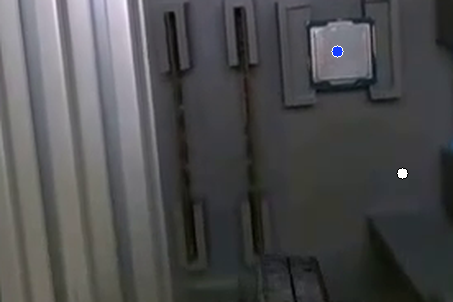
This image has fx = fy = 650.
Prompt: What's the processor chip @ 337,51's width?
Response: 3.4 cm

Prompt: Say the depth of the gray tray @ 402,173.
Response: 36.8 cm

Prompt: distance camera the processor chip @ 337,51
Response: 34.7 cm

